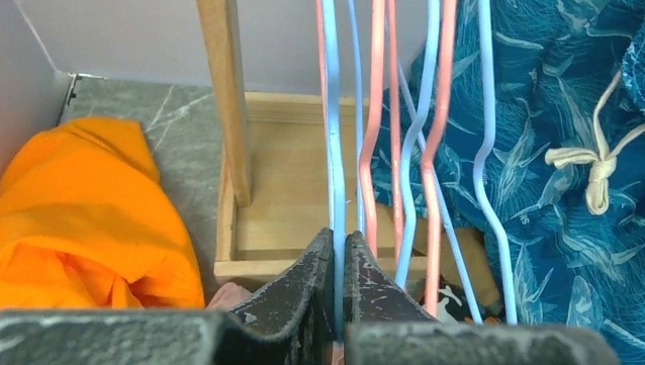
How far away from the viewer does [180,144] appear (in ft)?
1.90

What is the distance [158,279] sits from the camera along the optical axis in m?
0.42

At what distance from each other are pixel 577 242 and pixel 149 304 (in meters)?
0.41

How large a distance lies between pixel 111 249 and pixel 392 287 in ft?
1.15

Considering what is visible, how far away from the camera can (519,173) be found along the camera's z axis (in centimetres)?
44.3

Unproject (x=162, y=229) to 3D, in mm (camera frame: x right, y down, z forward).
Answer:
(-157, 46, 445)

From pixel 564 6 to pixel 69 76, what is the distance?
0.60 m

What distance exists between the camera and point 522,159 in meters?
0.44

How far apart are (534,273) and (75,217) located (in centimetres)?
43.5

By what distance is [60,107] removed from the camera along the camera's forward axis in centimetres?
58.9

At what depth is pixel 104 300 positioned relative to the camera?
0.38 meters

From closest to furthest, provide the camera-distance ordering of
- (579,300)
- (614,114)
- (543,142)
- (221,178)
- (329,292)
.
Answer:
(329,292) < (614,114) < (579,300) < (543,142) < (221,178)

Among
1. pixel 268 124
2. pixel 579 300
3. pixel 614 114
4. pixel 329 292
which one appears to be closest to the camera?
pixel 329 292

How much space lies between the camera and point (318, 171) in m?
0.58

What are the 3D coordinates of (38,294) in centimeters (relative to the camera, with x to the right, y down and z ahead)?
(-21.0, 8.4, 34.0)

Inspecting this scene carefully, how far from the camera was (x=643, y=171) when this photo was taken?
12.56 inches

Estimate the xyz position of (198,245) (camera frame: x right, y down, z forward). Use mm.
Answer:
(-142, 73, 520)

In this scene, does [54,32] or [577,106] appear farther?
[54,32]

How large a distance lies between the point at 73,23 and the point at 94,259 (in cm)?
32.7

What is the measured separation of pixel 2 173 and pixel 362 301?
547 mm

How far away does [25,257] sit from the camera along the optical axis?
13.61 inches

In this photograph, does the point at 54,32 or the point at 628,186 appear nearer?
the point at 628,186

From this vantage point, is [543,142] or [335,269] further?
[543,142]
